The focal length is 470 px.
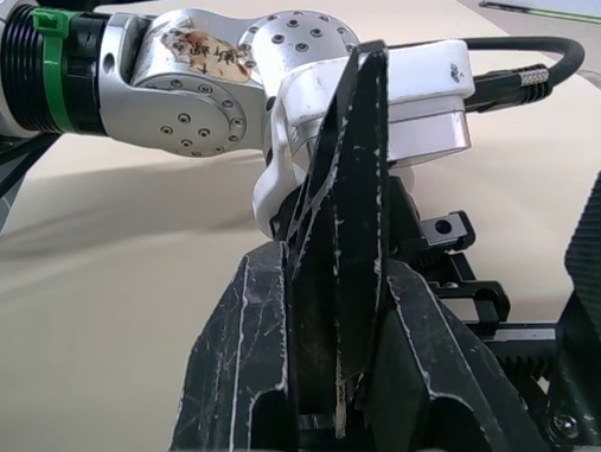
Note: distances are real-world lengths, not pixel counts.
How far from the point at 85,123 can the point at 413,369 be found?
0.19 m

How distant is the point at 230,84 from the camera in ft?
0.64

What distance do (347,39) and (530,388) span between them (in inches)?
6.36

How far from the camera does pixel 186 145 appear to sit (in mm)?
215

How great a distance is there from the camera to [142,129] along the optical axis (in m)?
0.21

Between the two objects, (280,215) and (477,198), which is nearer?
(280,215)

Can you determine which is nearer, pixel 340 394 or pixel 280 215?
pixel 340 394

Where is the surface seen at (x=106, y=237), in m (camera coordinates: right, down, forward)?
(-0.102, 0.006, 0.242)

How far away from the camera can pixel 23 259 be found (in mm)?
234

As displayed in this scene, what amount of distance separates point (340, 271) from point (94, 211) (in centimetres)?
22.5

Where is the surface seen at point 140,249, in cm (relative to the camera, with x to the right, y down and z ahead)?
(-8.1, 1.2, 23.5)

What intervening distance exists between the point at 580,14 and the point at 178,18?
39.0cm

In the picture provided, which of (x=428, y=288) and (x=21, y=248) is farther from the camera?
(x=21, y=248)

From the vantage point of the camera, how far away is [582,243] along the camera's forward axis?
0.10 m

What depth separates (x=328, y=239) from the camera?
0.07 m

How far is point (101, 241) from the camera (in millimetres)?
240

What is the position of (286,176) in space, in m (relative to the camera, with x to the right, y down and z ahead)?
(-0.004, -0.015, 0.144)

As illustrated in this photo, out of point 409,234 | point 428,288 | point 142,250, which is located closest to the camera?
point 428,288

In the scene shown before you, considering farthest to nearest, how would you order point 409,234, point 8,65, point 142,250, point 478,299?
point 142,250, point 8,65, point 409,234, point 478,299

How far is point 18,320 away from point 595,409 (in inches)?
8.49

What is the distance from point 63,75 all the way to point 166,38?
1.81 inches

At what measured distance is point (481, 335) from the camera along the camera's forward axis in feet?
0.37

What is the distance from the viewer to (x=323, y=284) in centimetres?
7.3
